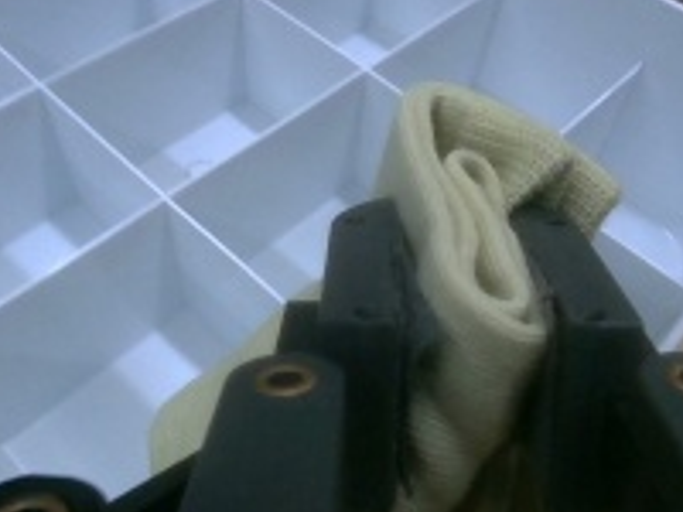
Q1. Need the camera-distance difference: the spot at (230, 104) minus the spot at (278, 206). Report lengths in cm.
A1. 4.3 centimetres.

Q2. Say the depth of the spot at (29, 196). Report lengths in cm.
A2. 25.0 centimetres.

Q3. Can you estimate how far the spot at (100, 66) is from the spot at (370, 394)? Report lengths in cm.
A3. 20.0 centimetres.

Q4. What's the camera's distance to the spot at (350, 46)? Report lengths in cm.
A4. 32.3 centimetres.

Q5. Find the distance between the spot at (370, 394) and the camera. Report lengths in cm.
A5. 7.4 centimetres.

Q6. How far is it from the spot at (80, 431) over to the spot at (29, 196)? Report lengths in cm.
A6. 8.1 centimetres.

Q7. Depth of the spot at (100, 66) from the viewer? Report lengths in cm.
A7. 24.1 centimetres.

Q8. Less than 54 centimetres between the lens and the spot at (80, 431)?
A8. Yes.

